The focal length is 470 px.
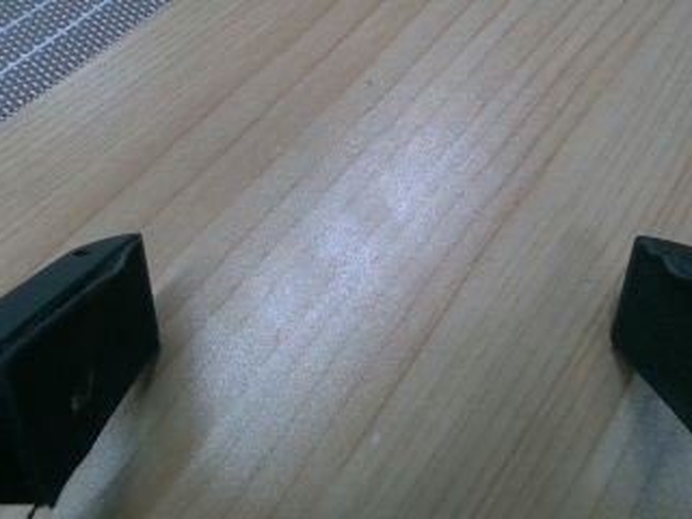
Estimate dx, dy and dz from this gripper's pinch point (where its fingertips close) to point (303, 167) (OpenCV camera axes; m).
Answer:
(-0.022, -0.024, 0.002)

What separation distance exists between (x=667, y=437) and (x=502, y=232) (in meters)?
0.052

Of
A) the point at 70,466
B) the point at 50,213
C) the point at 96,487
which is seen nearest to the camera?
the point at 70,466

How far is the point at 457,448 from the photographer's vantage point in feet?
0.292

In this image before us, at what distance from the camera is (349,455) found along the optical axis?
8.9 centimetres

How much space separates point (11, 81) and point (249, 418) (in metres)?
0.108

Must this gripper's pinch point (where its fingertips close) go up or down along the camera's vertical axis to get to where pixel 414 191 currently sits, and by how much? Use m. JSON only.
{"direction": "up", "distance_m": 0.018}

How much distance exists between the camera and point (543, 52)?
0.127 m

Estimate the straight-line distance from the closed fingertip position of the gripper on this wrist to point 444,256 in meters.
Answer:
0.013

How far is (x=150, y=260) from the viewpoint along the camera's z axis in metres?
0.104

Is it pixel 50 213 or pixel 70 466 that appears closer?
pixel 70 466

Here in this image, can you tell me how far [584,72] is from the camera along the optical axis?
0.124 metres

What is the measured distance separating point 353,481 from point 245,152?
77 mm

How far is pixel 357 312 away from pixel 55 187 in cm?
7.7

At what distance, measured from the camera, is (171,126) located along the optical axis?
0.118 meters

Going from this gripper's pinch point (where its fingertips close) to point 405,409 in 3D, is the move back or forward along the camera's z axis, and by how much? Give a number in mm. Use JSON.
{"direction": "back", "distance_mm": 19}

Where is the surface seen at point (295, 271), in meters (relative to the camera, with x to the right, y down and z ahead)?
(-0.011, 0.003, 0.103)

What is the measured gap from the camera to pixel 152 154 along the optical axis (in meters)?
0.115

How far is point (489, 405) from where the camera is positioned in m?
0.092

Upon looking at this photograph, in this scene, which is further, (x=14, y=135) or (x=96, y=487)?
(x=14, y=135)

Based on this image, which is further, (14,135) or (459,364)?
(14,135)

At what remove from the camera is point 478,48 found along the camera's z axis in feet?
0.417

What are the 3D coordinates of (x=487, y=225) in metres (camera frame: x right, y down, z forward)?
(0.033, -0.008, 0.107)

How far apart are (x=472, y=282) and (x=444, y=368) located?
20 mm

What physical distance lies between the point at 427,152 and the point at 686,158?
64 mm

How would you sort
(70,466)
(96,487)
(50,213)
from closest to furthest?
1. (70,466)
2. (96,487)
3. (50,213)

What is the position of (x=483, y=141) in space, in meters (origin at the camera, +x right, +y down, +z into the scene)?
(0.034, -0.029, 0.116)
